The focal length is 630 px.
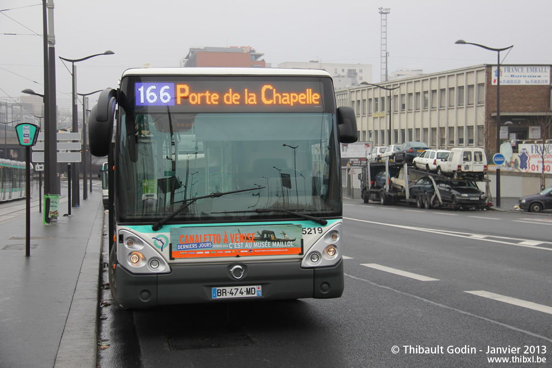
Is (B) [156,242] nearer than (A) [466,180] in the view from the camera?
Yes

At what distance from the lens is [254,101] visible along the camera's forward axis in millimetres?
6301

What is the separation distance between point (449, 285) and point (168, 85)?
5274mm

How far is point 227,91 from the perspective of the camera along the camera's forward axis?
247 inches

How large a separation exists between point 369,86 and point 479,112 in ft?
73.3

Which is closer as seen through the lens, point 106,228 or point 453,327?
point 453,327

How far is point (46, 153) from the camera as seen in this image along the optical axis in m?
19.0

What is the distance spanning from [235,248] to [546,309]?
3.89 m

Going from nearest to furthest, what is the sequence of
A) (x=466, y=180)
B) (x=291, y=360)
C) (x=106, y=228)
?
(x=291, y=360) < (x=106, y=228) < (x=466, y=180)

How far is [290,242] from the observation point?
6.06m

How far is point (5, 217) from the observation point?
947 inches

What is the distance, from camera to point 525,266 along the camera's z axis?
36.2 feet

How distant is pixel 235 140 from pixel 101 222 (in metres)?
15.6

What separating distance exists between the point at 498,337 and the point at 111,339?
12.3 ft

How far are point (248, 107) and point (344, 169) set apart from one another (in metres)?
63.5

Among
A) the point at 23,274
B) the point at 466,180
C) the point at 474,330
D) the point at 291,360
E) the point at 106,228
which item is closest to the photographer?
the point at 291,360

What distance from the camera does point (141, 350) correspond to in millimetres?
5742

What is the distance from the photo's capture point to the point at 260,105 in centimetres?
629

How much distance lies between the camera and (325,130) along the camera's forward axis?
249 inches

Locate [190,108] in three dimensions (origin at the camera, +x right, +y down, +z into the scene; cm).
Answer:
(-83, -74, 614)

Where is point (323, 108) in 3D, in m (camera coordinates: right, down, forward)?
(0.48, -0.76, 6.38)

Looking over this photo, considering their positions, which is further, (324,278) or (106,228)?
(106,228)

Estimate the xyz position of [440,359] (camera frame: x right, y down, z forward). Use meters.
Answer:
(1.40, 1.49, 5.38)
